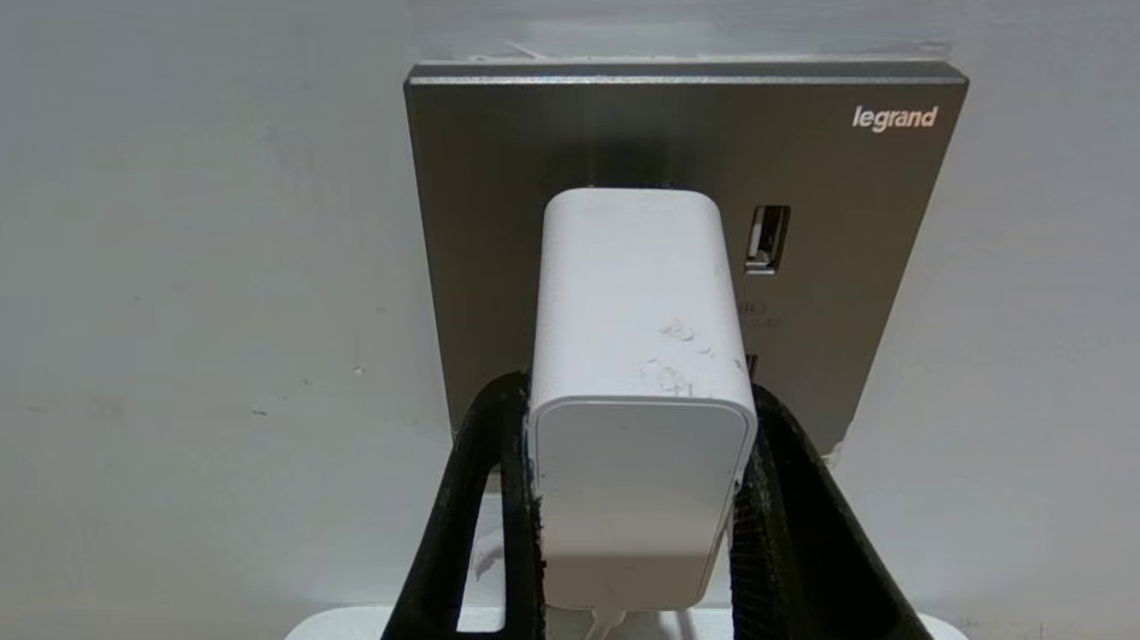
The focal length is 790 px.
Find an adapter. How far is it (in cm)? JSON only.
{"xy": [642, 400], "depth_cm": 9.9}
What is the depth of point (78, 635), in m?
0.243
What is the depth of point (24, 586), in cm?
22.4
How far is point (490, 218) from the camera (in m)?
0.131
